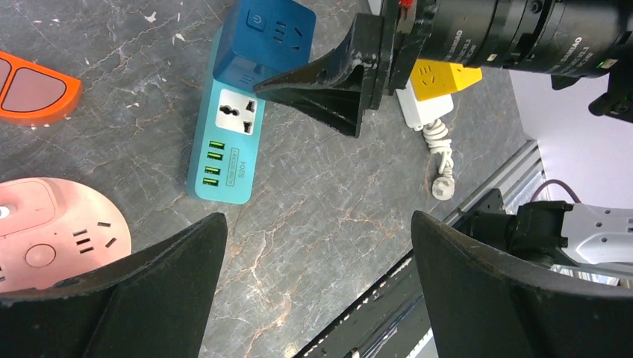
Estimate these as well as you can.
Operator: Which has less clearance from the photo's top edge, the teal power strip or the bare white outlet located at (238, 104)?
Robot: The bare white outlet.
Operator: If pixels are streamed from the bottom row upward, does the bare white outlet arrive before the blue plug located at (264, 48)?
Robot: Yes.
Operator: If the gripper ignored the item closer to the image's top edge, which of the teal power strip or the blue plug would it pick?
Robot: The teal power strip.
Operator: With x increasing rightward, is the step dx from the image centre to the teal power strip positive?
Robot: No.
